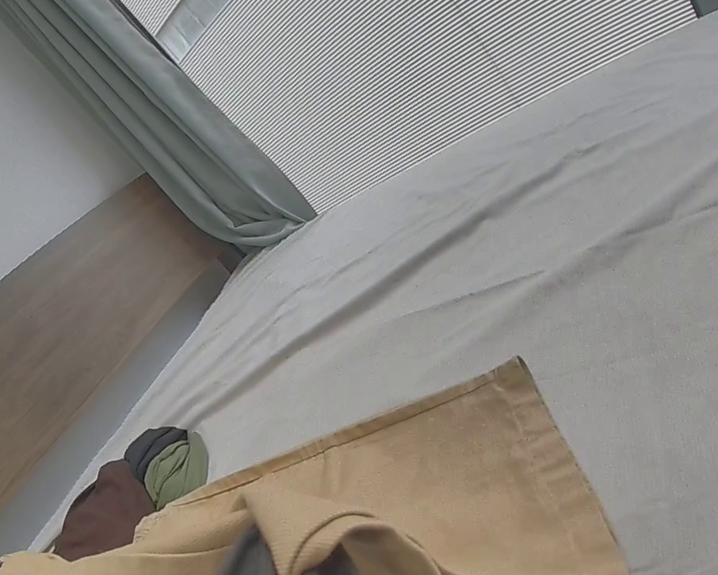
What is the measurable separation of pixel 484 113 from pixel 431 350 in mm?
903

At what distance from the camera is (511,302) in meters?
0.425

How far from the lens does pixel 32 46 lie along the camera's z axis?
3.454 ft

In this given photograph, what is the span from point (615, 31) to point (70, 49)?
1589 millimetres

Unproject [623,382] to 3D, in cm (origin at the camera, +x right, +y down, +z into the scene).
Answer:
(19.6, 6.6, 27.7)

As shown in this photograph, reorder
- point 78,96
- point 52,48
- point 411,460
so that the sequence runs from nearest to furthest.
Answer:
point 411,460 → point 52,48 → point 78,96

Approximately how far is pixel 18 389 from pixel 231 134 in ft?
3.131

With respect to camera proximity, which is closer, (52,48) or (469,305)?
(469,305)

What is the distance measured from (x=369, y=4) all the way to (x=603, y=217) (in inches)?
35.91

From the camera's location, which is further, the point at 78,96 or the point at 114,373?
the point at 78,96

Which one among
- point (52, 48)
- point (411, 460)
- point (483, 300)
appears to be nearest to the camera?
point (411, 460)

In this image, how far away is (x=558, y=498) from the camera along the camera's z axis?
0.775ft

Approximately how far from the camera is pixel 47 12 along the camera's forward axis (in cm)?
94.4

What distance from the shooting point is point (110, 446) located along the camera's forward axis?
794 mm

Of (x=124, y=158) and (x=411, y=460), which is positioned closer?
(x=411, y=460)

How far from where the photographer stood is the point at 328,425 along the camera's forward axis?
445 mm

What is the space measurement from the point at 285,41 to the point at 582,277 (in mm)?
1083

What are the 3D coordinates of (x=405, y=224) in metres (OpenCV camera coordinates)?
(0.089, -0.118, 0.787)

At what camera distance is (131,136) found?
1.171 meters

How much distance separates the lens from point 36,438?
0.745m

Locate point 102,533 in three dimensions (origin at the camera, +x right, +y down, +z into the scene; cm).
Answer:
(-34.6, 34.4, 44.2)

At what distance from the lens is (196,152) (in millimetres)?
1204

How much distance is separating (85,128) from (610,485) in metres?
1.593
